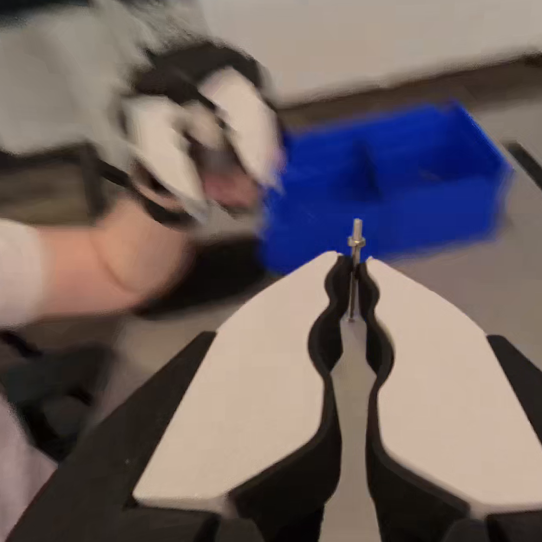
(1) How much distance separates the camera from pixel (77, 335), in cm?
Solution: 179.0 centimeters
(2) delta depth pixel (306, 119) vs pixel (513, 445), in cm?
Solution: 271.0 centimeters
(3) Find the real distance, not the image one, between pixel (412, 531) and pixel (524, 515). (Unit: cm)
Solution: 2.0 centimeters
